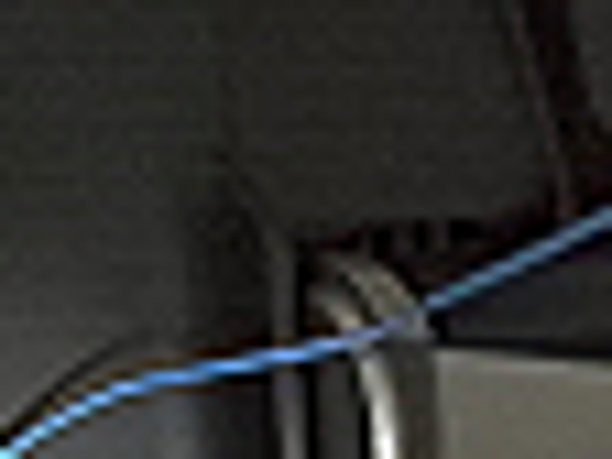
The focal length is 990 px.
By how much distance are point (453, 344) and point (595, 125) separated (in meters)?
0.218

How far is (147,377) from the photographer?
39.5 cm

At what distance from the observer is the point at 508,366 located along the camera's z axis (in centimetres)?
33.1

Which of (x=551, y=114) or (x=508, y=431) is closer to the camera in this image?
(x=508, y=431)

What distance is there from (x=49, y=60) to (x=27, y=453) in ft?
0.535

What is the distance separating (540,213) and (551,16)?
0.100m

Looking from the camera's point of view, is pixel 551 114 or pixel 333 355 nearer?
pixel 333 355

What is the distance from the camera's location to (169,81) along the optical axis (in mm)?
428

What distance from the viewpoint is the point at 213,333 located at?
1.347 feet

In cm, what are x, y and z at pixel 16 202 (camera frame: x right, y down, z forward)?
(-11.9, -1.0, 39.8)

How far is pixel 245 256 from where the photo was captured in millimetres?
419

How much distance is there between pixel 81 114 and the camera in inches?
16.26

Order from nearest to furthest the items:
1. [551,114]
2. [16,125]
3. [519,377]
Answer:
[519,377], [16,125], [551,114]

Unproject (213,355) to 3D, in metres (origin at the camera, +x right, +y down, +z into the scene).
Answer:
(-0.038, 0.051, 0.408)

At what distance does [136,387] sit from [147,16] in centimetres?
16.0

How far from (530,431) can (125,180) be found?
185 millimetres

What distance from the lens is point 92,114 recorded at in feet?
1.360

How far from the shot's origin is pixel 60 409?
38.5 centimetres

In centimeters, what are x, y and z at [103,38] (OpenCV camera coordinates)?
(-8.7, -8.3, 42.1)

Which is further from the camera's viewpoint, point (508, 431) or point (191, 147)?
point (191, 147)

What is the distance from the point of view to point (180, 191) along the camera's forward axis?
42.0 cm

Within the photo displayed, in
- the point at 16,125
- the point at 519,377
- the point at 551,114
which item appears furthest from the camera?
the point at 551,114

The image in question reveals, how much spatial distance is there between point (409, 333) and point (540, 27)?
0.244 m
